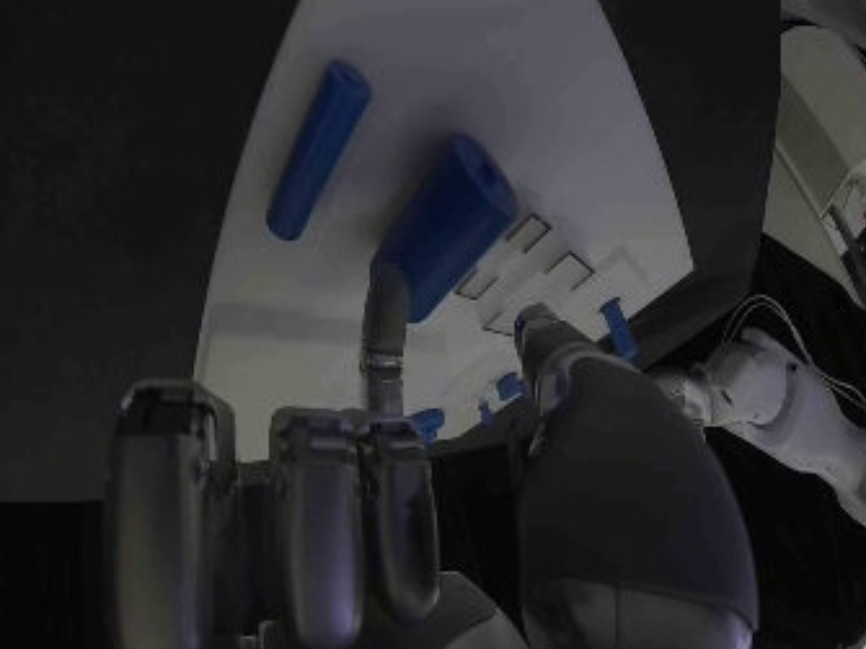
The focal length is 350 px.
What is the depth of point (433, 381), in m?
0.307
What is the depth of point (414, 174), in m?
0.129
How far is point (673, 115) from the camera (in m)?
0.133
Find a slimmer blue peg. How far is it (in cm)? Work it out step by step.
Location: (319, 148)
Endpoints: (275, 230), (355, 68)
Span in the image = √((355 - 275)² + (230 - 68)²) = 181 px
Actual span ≈ 5.0 cm
Distance = focal length × actual span / span in the image = 350 × 5.0 / 181 = 9.7 cm
